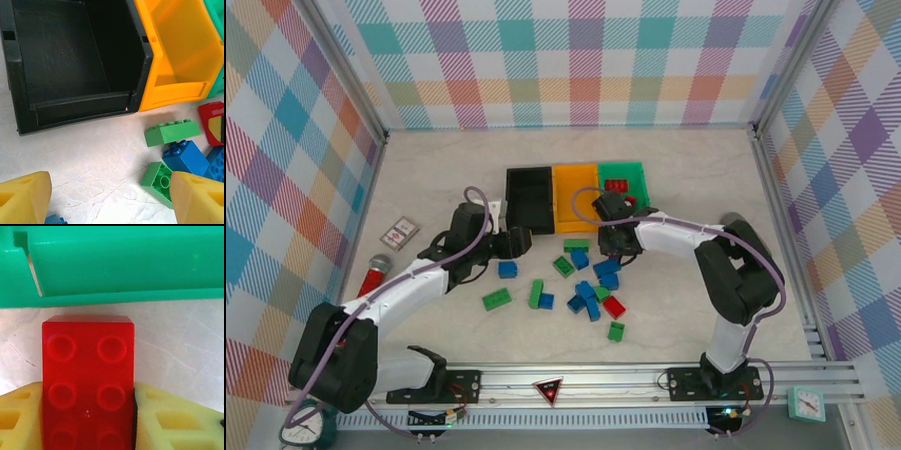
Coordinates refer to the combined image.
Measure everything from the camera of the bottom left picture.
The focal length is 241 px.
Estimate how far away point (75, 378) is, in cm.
8.1
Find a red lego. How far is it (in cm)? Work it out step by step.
Location: (88, 366)
Edges: (43, 385), (133, 385)
Size in the image = 133 - 43 = 90 px
Actual size ≈ 3.1 cm
Distance from the camera = focal length × actual size / size in the image = 241 × 3.1 / 90 = 8.3 cm
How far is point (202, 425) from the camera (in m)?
0.064
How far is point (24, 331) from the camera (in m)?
0.108
